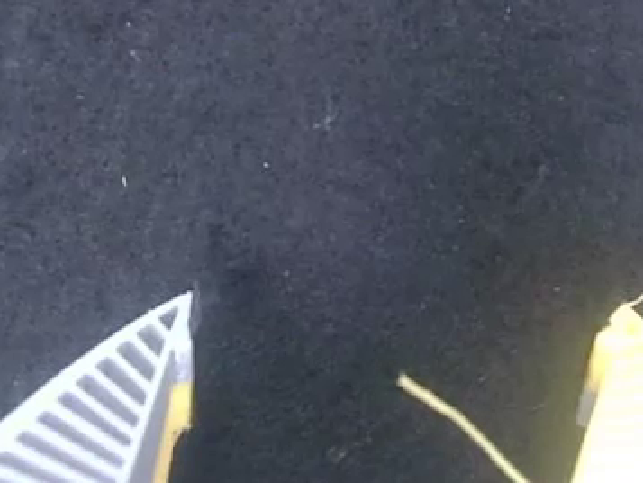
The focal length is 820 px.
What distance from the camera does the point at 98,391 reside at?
110 millimetres

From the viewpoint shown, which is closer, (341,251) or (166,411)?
(166,411)

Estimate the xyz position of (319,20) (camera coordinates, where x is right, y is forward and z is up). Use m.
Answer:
(0.000, 0.167, 0.046)

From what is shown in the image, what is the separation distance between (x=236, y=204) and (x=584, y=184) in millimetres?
78

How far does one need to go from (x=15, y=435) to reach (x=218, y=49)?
8.7 cm

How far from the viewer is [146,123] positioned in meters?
0.154

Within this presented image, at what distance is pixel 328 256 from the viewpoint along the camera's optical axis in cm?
16.1

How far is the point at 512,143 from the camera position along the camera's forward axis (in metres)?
0.177

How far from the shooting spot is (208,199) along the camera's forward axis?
6.12 inches

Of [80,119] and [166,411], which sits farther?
[80,119]

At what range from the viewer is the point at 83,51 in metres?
0.152

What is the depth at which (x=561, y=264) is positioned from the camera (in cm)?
17.6

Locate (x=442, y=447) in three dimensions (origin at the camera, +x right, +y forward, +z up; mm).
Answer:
(24, 164, -40)

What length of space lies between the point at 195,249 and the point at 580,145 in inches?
3.50

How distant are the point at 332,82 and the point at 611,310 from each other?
77 millimetres

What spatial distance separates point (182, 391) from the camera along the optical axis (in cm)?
12.2

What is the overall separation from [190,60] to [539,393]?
98 millimetres

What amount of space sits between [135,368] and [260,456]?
4.6cm

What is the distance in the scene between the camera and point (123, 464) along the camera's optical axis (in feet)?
0.324

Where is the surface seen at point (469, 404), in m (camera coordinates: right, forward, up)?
(0.029, 0.167, -0.033)
